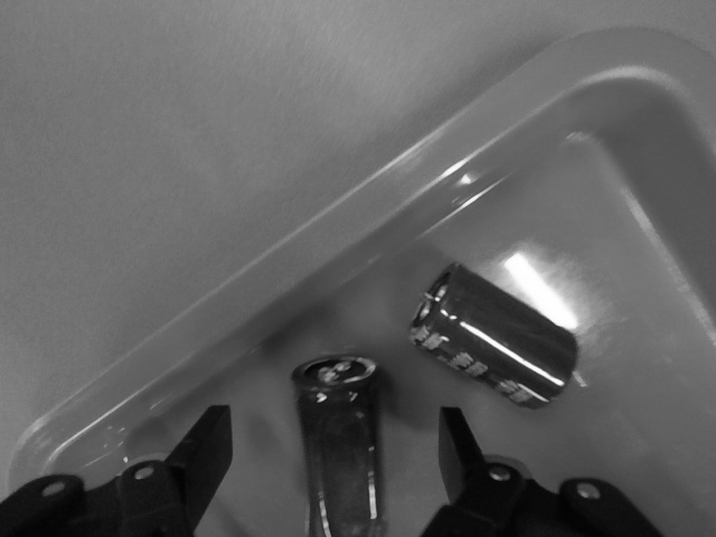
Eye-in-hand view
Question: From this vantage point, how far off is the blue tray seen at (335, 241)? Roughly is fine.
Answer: I'd say 0.12 m.

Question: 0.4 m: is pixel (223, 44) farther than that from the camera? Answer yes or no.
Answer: no

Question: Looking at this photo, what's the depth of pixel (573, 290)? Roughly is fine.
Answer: Somewhere near 0.15 m.

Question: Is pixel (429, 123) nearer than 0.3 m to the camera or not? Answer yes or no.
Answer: yes

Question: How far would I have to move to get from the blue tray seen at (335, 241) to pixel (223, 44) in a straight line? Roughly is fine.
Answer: Somewhere around 0.08 m.

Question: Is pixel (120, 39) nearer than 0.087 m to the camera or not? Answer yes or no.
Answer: no

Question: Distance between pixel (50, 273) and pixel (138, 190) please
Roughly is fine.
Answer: That's roughly 0.05 m.

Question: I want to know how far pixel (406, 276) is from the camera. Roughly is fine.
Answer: I'd estimate 0.15 m.

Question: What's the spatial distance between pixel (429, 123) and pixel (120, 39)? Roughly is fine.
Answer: roughly 0.11 m

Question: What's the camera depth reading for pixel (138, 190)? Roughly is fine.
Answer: Depth: 0.16 m.

